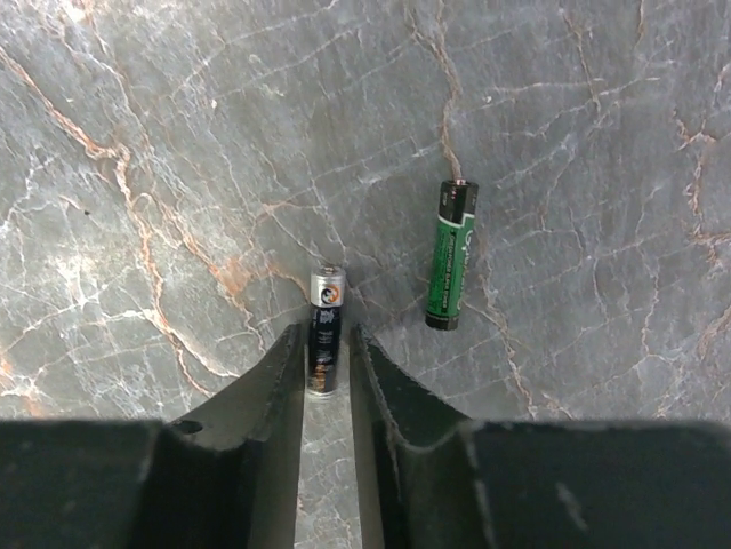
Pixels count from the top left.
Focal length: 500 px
**Point to the black battery.**
(324, 311)

**Depth to the green battery, please.**
0.138 m.

